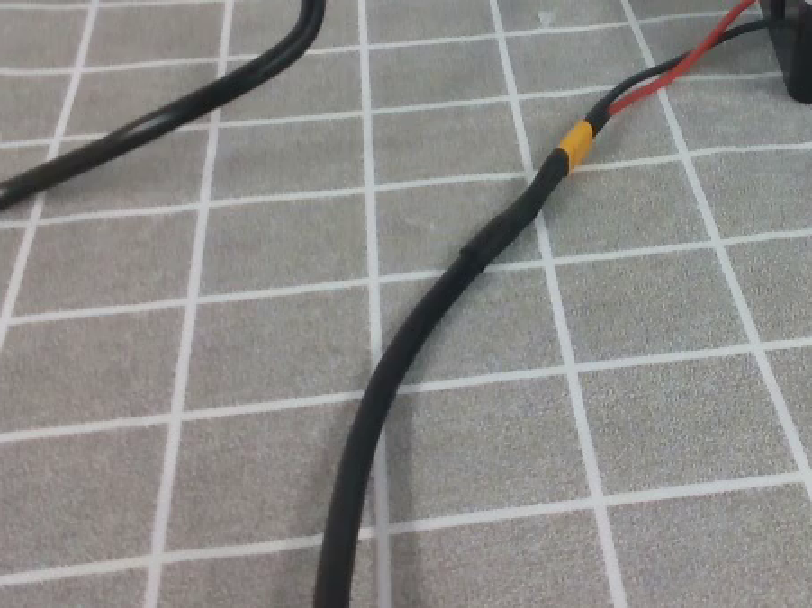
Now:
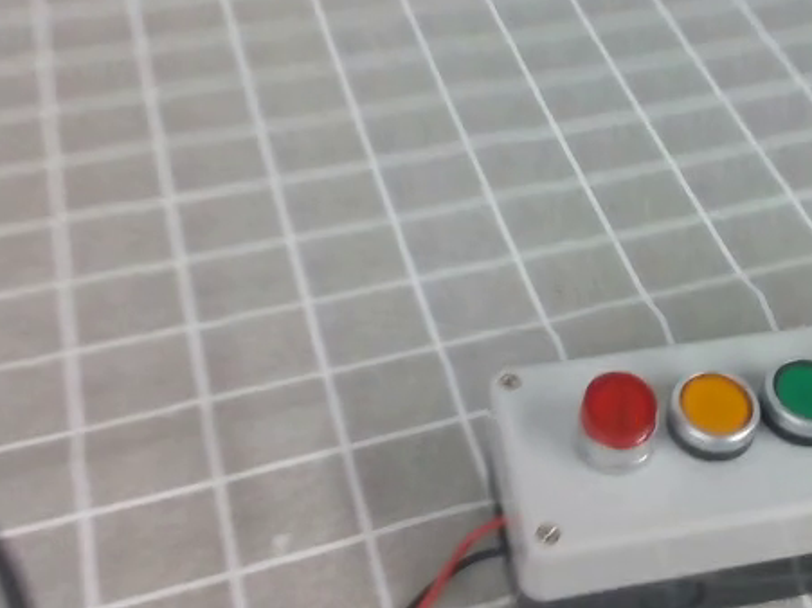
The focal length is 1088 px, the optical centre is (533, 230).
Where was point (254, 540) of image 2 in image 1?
[520, 17]
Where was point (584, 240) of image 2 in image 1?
out of view
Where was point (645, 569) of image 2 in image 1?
out of view
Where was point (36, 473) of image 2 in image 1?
out of view
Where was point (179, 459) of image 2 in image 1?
out of view
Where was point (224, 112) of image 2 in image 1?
out of view
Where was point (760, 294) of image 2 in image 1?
out of view
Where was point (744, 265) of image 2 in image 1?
out of view
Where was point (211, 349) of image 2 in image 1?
out of view
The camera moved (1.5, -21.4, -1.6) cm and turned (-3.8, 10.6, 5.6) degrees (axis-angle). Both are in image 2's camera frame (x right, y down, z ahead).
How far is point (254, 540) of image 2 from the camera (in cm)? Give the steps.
In image 1: (520, 17)
Lens distortion: small
Corrected for the turn = (520, 17) rotated by (3.8, -10.6, -5.6) degrees = (289, -52)
Shift in y = -52 - 540 = -592 px
Pixels from centre = -52 - 230 = -282 px
Depth = (focal length * move down - pixels from centre * move ahead) / shift = (1088 * (-21.4) - (-282) * (-1.6)) / (-592) = (-23283.2 - 451.2) / (-592) = -23734.4 / (-592) = 40.1 cm
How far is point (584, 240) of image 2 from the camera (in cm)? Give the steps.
In image 1: out of view, so can't triangulate
Estimated depth ~ 51.2 cm
